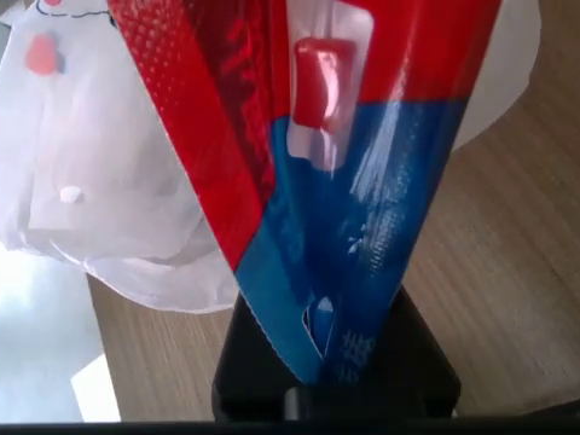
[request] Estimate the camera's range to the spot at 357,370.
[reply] ~2.6 inches
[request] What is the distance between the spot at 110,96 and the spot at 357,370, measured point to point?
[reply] ~10.8 inches
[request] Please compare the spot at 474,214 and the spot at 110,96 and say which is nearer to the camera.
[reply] the spot at 474,214
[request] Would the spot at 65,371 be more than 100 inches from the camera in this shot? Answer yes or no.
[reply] no
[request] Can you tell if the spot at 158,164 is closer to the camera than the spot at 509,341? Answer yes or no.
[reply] no
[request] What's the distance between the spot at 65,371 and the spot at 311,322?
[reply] ~56.0 inches
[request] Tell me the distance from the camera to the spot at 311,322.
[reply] ~2.5 inches
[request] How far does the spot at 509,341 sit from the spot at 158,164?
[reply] ~9.9 inches
